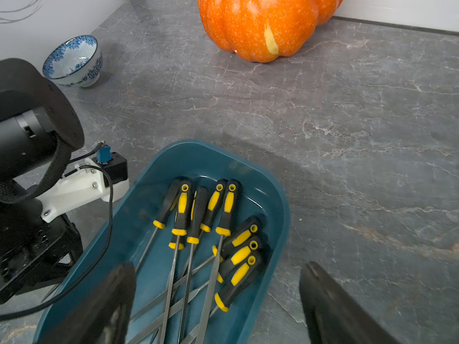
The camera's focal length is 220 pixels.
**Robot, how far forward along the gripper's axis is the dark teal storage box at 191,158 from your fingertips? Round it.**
7 inches

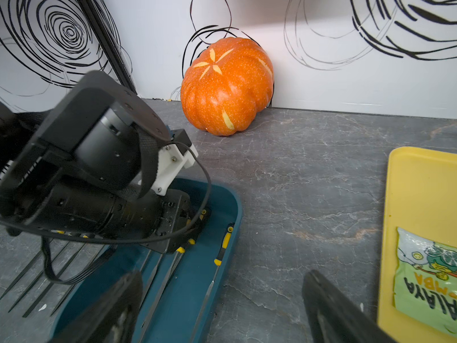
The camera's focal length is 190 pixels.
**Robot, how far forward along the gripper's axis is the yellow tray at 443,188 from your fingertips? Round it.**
7 inches

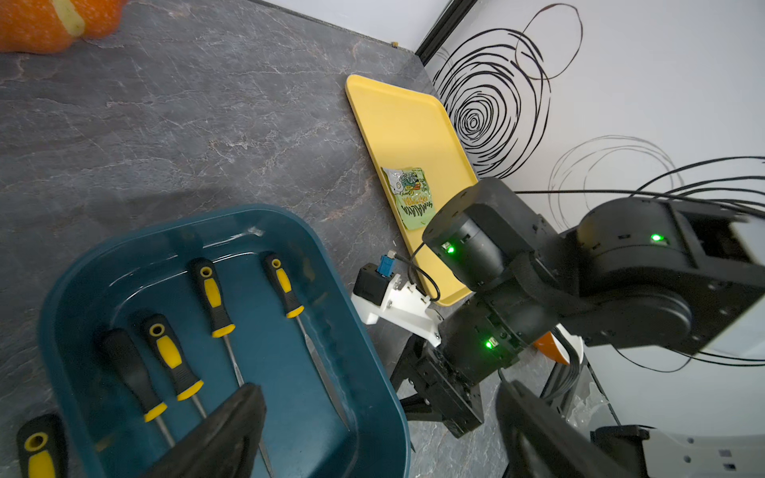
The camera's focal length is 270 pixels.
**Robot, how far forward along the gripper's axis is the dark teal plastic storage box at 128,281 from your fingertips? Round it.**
4 inches

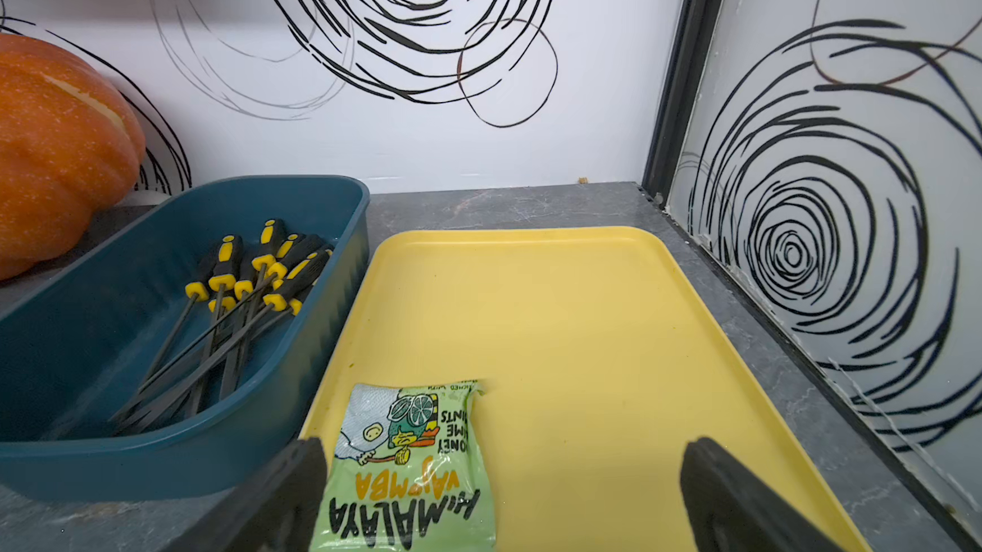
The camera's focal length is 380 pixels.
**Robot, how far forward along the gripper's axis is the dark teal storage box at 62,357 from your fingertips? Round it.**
4 inches

